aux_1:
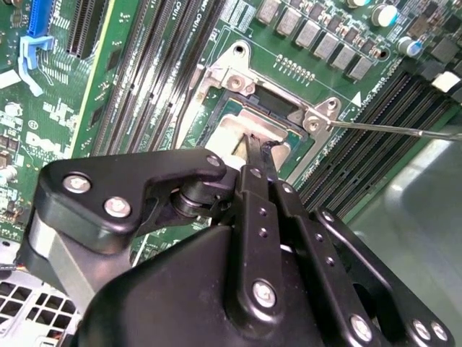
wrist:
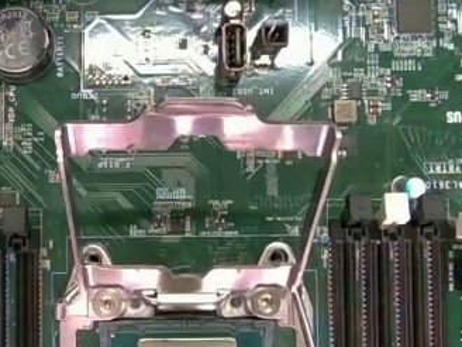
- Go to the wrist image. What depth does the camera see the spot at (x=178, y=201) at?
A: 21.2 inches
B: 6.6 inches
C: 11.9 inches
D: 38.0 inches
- B
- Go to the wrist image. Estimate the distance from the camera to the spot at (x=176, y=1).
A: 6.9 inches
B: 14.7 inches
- A
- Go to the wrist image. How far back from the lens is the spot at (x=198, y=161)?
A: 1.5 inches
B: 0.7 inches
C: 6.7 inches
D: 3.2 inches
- C
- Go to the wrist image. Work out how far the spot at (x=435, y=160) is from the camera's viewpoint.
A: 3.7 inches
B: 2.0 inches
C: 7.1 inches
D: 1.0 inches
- C
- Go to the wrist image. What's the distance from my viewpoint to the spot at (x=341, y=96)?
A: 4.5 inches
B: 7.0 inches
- B
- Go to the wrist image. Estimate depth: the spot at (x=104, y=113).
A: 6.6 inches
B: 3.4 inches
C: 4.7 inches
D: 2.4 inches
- A
